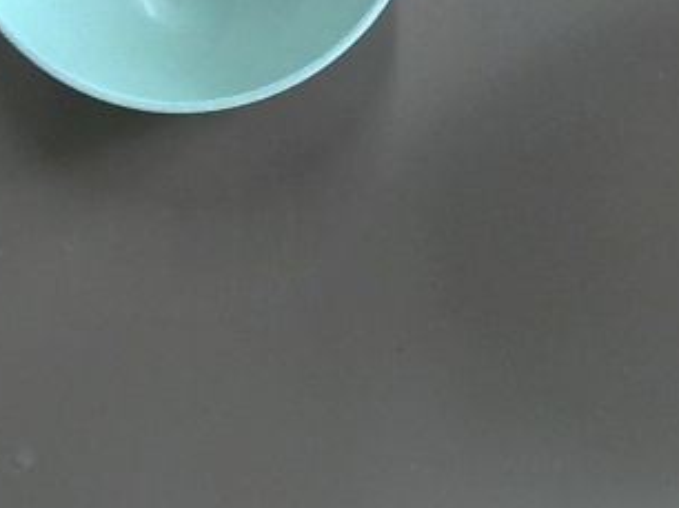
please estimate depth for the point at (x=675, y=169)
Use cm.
33.0

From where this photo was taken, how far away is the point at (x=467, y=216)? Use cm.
33.3

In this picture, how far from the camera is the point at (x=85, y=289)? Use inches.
13.3

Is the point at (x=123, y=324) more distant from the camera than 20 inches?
No

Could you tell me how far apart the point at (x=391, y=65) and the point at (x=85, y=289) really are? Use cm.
12.4

